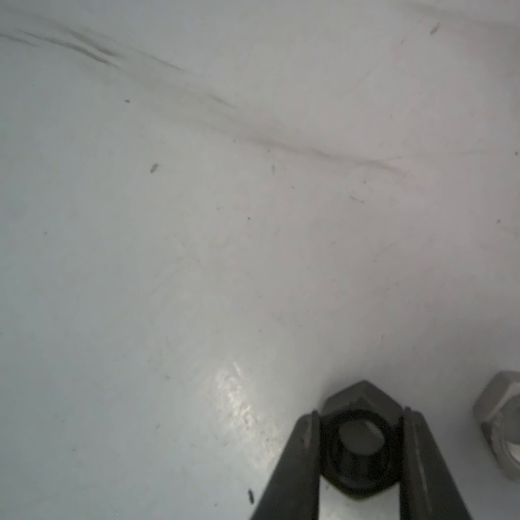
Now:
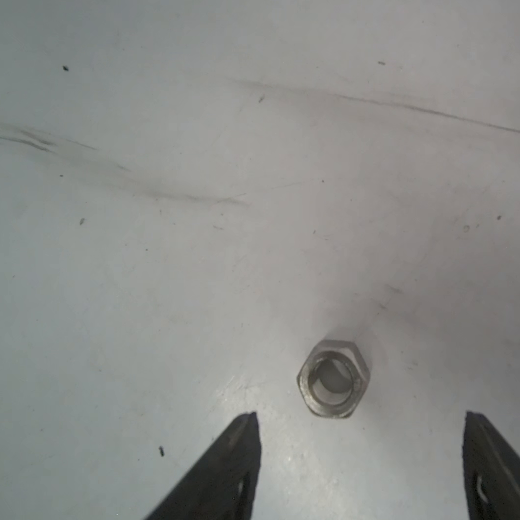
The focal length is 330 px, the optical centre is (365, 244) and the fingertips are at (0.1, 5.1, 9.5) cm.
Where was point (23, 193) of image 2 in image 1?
[69, 118]
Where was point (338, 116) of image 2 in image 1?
out of view
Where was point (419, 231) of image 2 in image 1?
out of view
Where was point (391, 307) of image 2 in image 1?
out of view
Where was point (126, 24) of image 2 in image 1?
out of view
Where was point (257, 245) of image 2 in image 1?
[414, 230]
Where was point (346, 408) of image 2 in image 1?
out of view
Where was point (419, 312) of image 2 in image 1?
out of view
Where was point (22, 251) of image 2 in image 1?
[61, 200]
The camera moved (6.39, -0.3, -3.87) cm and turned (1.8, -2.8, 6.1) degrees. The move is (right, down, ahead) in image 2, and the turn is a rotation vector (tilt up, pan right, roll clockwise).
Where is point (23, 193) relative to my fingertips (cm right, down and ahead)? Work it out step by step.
Match in image 1: (69, 118)
Lens distortion: small
Without the rotation = (69, 118) rotated by (-1.8, 2.8, -6.1) degrees = (89, 164)
Parallax in x = 89 − 23 = 66 px
Pixels from centre = 89 − 365 = -276 px
Depth = (focal length × move right − pixels from centre × move ahead) / parallax = (330 × 6.39 − (-276) × (-3.87)) / 66 = (2108.7 − 1068.12) / 66 = 1040.58 / 66 = 15.8 cm
Right of the camera = (x − centre x) × depth / focal length = (23 − 365) × 15.8 / 330 = -16.4 cm
Down from the camera = (y − centre y) × depth / focal length = (193 − 244) × 15.8 / 330 = -2.4 cm
From the fingertips = (right, down, depth) − fingertips = (-16.4, -2.4, 15.8) − (0.1, 5.1, 9.5) = (-16.5, -7.5, 6.3) cm
Between the fingers? no
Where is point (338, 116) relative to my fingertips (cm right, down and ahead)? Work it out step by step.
Match in image 1: out of view, so can't triangulate
Depth ≈ 13.6 cm
Right of the camera ≈ -1.1 cm
Down from the camera ≈ -4.9 cm
From the fingertips = (right, down, depth) − fingertips = (-1.1, -4.9, 13.6) − (0.1, 5.1, 9.5) = (-1.2, -10.0, 4.1) cm
Between the fingers? no
